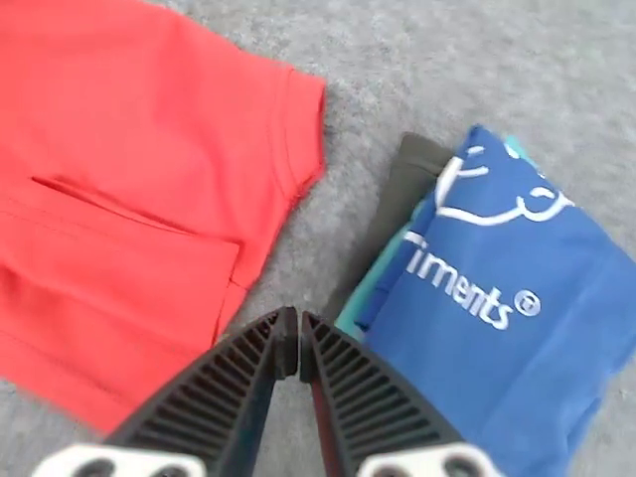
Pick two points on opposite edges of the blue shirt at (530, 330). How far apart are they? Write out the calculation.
Physical size ~ 13.2 cm
Endpoints: (411, 226), (602, 393)
Size in the image = sqrt((602 - 411)**2 + (393 - 226)**2) = 254 px
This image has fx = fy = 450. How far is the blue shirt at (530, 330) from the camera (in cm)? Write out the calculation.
Distance = focal length * physical size / size in the image = 450 * 13.2 / 254 = 23.4 cm
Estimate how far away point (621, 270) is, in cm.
23.8
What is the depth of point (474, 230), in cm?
22.3
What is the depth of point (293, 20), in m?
0.265
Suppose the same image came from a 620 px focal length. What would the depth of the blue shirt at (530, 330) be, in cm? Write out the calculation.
Distance = focal length * physical size / size in the image = 620 * 13.2 / 254 = 32.2 cm
